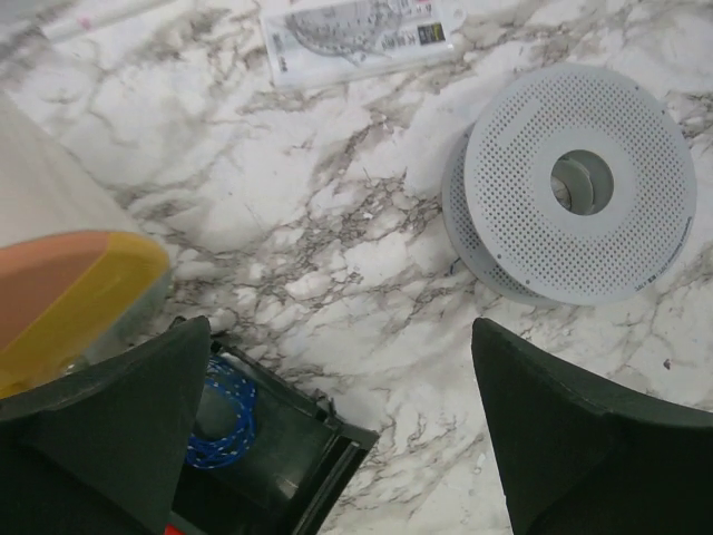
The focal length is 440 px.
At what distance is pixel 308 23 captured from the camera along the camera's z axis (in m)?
0.41

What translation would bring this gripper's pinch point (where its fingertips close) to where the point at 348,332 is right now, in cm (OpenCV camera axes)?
(-0.4, 3.5, 24.5)

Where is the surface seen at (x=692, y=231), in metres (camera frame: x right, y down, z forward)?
(0.331, -0.041, 0.430)

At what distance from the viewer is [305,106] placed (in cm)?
40.7

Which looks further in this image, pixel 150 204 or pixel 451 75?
pixel 451 75

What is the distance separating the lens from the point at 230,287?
0.39 m

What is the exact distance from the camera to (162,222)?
0.39m

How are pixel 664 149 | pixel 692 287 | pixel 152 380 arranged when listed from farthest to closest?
pixel 692 287 → pixel 664 149 → pixel 152 380

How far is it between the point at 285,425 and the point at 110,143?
0.30m

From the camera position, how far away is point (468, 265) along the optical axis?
40.3 centimetres

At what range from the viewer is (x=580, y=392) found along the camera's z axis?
8.3 cm

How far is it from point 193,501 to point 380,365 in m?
0.18

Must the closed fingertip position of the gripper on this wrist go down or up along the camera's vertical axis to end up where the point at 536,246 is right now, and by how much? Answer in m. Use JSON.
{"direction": "up", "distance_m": 0.039}

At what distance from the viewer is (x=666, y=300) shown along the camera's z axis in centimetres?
42.2

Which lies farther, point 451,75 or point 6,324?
point 451,75

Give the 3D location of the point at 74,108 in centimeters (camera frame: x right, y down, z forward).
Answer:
(-25.8, -14.8, 38.9)

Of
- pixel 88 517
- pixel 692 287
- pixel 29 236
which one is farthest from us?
pixel 692 287

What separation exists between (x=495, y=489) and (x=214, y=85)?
1.482 ft

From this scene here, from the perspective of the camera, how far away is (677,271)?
425mm

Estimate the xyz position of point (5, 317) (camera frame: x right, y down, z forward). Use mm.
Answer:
(-153, 19, 186)

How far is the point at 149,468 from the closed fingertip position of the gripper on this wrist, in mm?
69

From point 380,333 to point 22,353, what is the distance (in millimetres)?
260

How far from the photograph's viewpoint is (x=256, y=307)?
38.9cm

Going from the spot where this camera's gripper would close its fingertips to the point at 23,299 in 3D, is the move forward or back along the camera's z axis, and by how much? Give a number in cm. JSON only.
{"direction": "forward", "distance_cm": 3.8}

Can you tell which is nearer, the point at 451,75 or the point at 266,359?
the point at 266,359

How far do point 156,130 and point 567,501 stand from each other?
1.382 feet

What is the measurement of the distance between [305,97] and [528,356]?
1.200 feet
